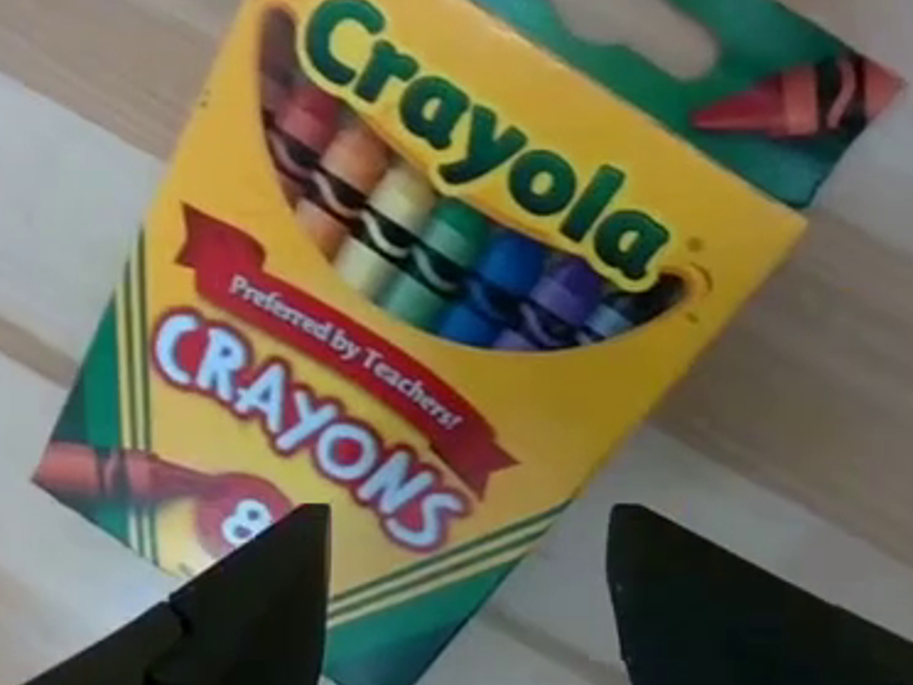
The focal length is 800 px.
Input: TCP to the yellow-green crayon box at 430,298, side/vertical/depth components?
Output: Left: 0.2 inches / up: 1.3 inches / forward: 0.1 inches
